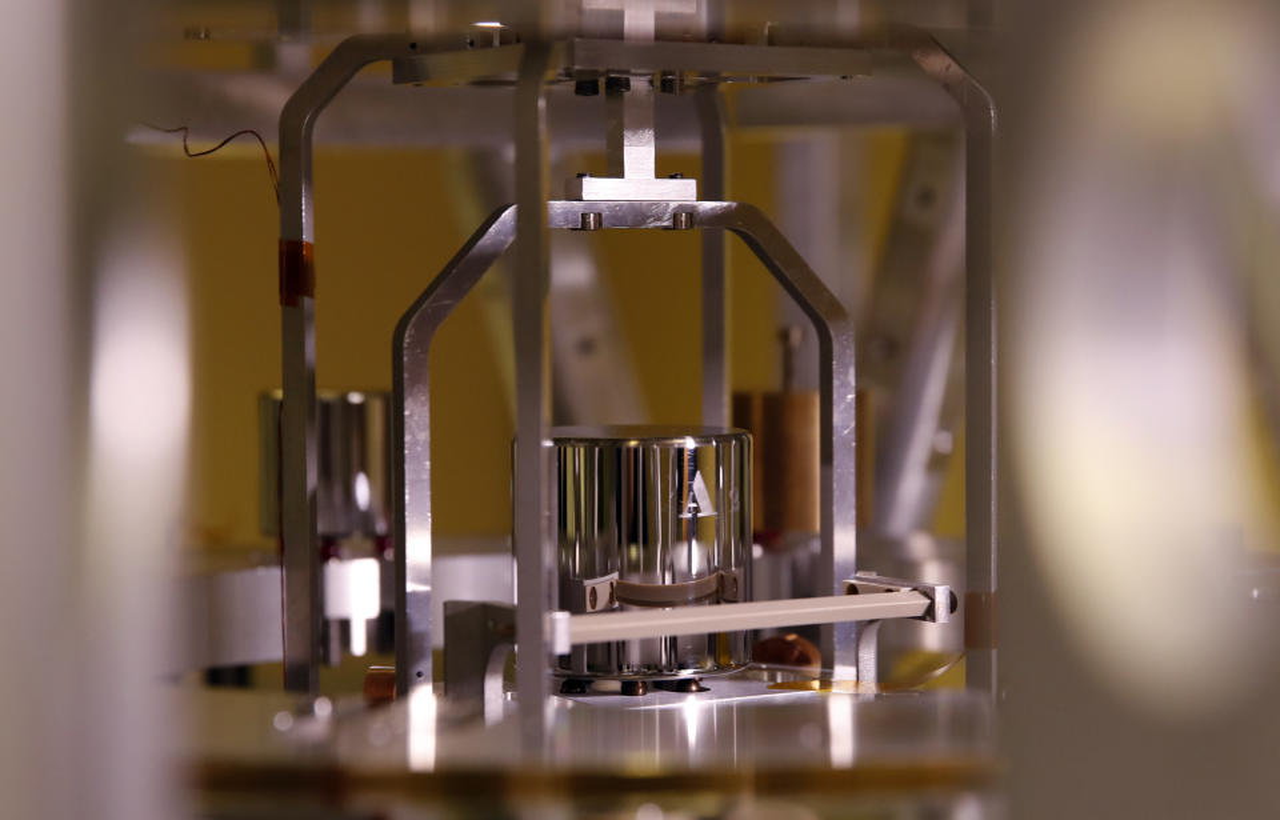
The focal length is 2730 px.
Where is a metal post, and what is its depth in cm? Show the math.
Pixel: (534, 399)
Opposite edges: (534, 42), (534, 756)
Size in the image = 756 - 42 = 714 px
True size ≈ 14.4 cm
Distance from the camera = focal length · true size / size in the image = 2730 · 14.4 / 714 = 55.1 cm
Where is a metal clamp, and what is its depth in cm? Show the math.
Pixel: (892, 584)
Opposite edges: (846, 580), (959, 607)
Size in the image = √((959 - 846)² + (607 - 580)²) = 116 px
True size ≈ 2.6 cm
Distance from the camera = focal length · true size / size in the image = 2730 · 2.6 / 116 = 61.2 cm
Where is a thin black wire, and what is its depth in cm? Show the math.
Pixel: (222, 146)
Opposite edges: (143, 123), (279, 172)
Size in the image = √((279 - 143)² + (172 - 123)²) = 145 px
True size ≈ 3.5 cm
Distance from the camera = focal length · true size / size in the image = 2730 · 3.5 / 145 = 65.9 cm
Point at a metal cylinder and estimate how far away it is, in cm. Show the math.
Pixel: (652, 539)
Opposite edges: (647, 427), (658, 678)
Size in the image = √((658 - 647)² + (678 - 427)²) = 251 px
True size ≈ 5.5 cm
Distance from the camera = focal length · true size / size in the image = 2730 · 5.5 / 251 = 59.8 cm
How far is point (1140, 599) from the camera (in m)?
0.54
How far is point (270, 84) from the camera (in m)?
0.70
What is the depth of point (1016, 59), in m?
0.54
